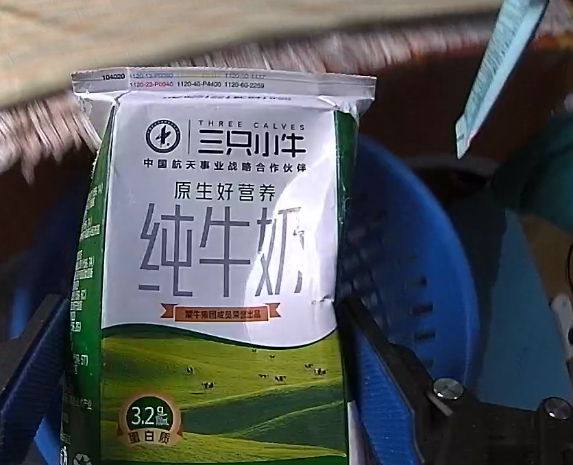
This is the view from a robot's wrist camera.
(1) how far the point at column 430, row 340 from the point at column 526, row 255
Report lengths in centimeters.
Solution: 43.0 cm
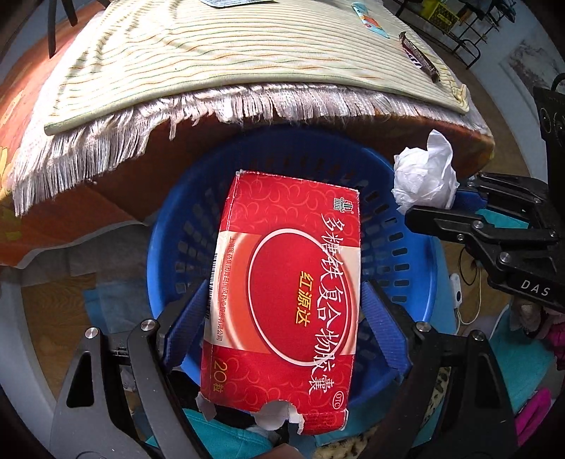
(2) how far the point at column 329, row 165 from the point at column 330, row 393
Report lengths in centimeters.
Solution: 19.8 cm
